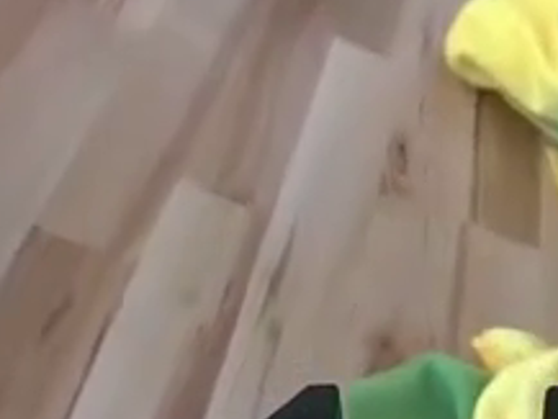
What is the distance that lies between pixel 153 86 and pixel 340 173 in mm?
99

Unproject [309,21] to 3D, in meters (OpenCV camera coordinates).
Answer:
(0.019, -0.105, 0.482)

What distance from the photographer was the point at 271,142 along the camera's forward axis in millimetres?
412

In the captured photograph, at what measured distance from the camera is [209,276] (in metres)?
0.35

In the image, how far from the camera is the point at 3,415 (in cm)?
29.1

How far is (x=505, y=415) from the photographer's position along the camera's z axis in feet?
0.92

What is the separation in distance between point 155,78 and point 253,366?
16.1cm

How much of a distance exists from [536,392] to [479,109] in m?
0.23

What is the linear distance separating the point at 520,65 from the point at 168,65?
0.19 m

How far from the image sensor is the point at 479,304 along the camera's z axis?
0.38 meters

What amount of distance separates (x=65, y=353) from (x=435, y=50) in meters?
0.29

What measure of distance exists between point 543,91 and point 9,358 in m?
0.30

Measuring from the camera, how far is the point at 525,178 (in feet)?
1.47

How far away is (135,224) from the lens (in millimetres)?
358

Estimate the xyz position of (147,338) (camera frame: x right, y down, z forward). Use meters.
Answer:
(-0.049, 0.050, 0.325)

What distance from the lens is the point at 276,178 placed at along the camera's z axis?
397mm

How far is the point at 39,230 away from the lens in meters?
0.34

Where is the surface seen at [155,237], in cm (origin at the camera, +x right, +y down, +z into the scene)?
(-5.0, 1.3, 35.6)

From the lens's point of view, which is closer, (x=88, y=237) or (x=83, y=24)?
(x=88, y=237)

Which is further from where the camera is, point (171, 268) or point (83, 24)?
point (83, 24)
